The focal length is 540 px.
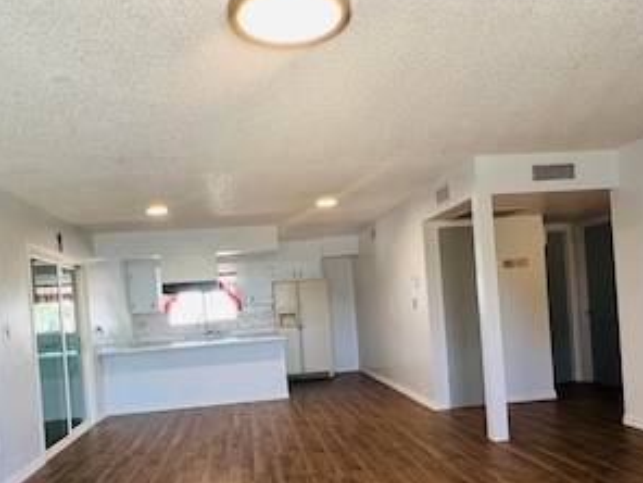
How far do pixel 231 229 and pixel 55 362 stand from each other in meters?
3.05

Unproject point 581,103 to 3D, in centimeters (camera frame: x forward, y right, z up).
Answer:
(360, 166, 84)

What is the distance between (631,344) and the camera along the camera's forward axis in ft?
15.7

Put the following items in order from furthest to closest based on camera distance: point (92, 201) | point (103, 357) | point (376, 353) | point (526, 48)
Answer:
point (376, 353)
point (103, 357)
point (92, 201)
point (526, 48)

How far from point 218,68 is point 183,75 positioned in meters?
0.18

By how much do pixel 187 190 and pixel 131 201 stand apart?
0.72m

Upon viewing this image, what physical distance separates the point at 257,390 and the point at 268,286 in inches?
106

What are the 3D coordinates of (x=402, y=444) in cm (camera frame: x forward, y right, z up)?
(470, 74, -188)

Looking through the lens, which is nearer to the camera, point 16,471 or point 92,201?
point 16,471

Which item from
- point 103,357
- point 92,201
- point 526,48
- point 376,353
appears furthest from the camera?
point 376,353

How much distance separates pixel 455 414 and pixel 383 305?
2.63m

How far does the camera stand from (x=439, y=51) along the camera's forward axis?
2727 millimetres

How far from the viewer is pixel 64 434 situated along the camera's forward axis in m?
5.71

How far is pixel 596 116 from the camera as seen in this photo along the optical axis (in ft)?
12.8

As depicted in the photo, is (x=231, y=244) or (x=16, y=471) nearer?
(x=16, y=471)

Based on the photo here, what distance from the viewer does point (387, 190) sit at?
5978 millimetres

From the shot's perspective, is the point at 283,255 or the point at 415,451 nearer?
the point at 415,451

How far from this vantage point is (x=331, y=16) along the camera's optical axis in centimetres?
221

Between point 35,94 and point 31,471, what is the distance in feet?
11.2

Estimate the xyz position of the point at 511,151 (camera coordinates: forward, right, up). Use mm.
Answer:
(4704, 1604, 710)

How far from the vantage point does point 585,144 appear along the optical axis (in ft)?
15.3

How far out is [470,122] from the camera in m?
3.85

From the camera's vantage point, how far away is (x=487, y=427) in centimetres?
487
